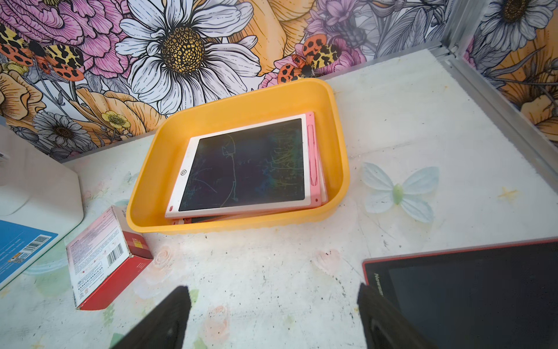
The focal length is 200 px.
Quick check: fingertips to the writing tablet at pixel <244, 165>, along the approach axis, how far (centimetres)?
27.7 cm

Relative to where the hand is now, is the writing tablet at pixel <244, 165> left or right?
Left

